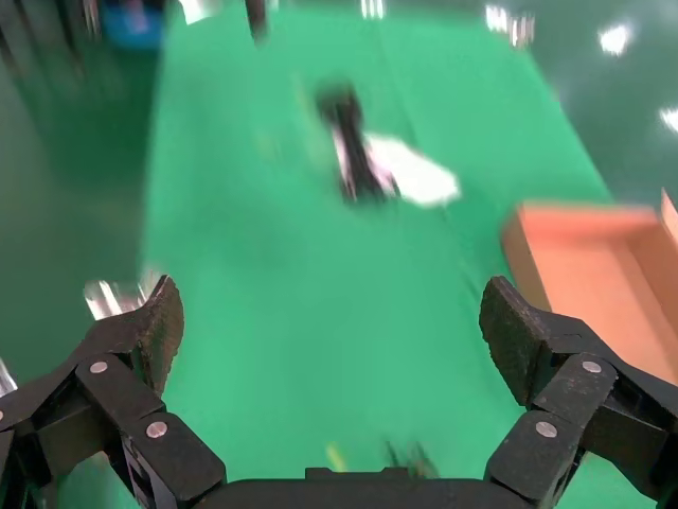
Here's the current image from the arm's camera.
Question: Give an estimate of the distance between the spot at pixel (674, 477) and the spot at pixel (245, 140). In centimetres, please. Number only.
Answer: 47.5

Question: Now determine: the spot at pixel (674, 477) or the spot at pixel (245, 140), which is farther from the camera?
Answer: spot at pixel (245, 140)

Question: Judging by depth only, is the spot at pixel (432, 327) nearer to the viewer than the spot at pixel (366, 161)?
Answer: Yes.

Question: Work out how far the spot at pixel (371, 74) is from the camera's viewpoint. In centimetres, please. Number only.
Answer: 60.9

Question: I want to know how far the spot at pixel (441, 334) is from the camera. In centimetres, please. Number only.
Answer: 44.4

Question: i need the depth for the spot at pixel (362, 374)
In centimetres, please. Number only.
Answer: 40.5

